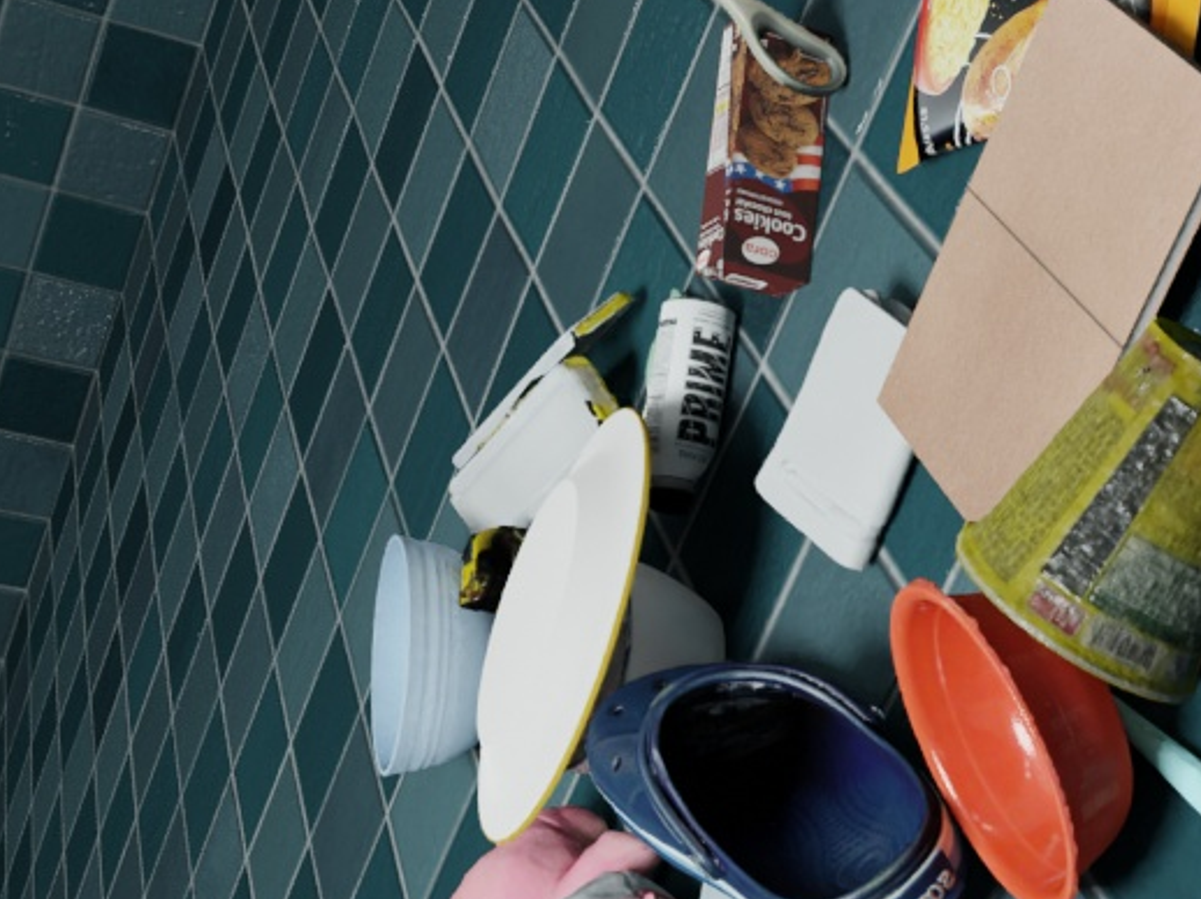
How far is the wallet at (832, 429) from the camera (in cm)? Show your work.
Opposite edges: (905, 313), (803, 535)
True size ≈ 11.4 cm
Apparent size = √((905 - 803)² + (535 - 313)²) = 244 px
Focal length ≈ 2130 px
Depth = focal length × true size / apparent size = 2130 × 11.4 / 244 = 99.5 cm
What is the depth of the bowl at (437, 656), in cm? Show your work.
Opposite edges: (427, 540), (401, 776)
True size ≈ 14.9 cm
Apparent size = √((427 - 401)² + (776 - 540)²) = 237 px
Depth = focal length × true size / apparent size = 2130 × 14.9 / 237 = 133.9 cm
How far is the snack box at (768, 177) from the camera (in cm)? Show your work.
Opposite edges: (735, 28), (705, 278)
True size ≈ 13.3 cm
Apparent size = √((735 - 705)² + (278 - 28)²) = 252 px
Depth = focal length × true size / apparent size = 2130 × 13.3 / 252 = 112.4 cm
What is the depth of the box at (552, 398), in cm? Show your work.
Opposite edges: (635, 298), (464, 521)
True size ≈ 17.6 cm
Apparent size = √((635 - 464)² + (521 - 298)²) = 281 px
Depth = focal length × true size / apparent size = 2130 × 17.6 / 281 = 133.4 cm
